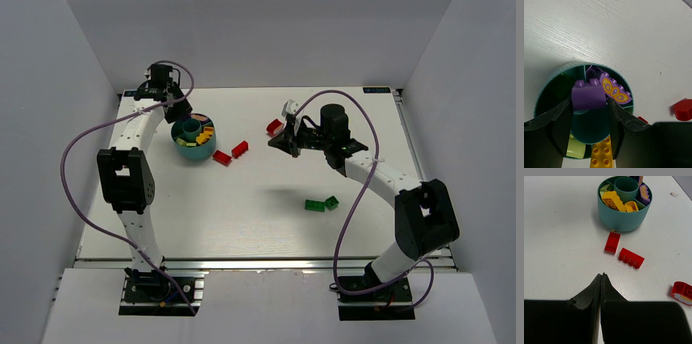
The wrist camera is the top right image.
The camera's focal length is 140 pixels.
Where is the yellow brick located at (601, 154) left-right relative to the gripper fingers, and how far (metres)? 0.015 m right
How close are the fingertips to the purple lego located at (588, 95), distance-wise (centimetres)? Roughly 0.7 cm
